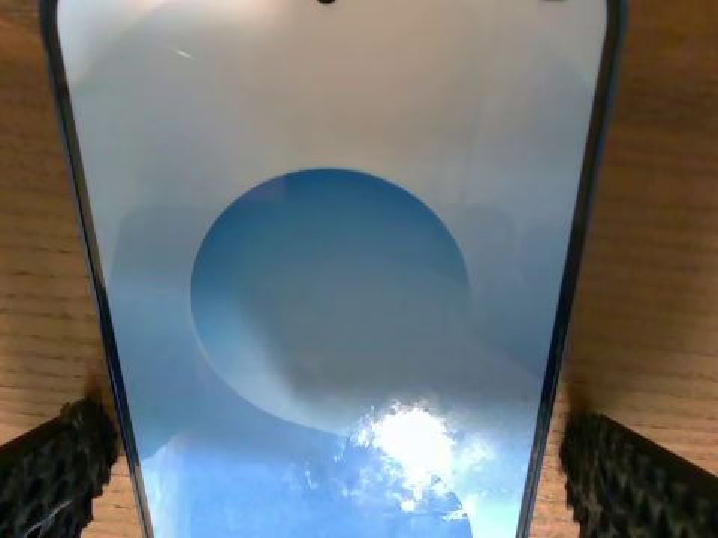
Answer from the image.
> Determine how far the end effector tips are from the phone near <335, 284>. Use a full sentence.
Distance from the claw tips to the phone near <335, 284> is estimated at 3.8 centimeters.
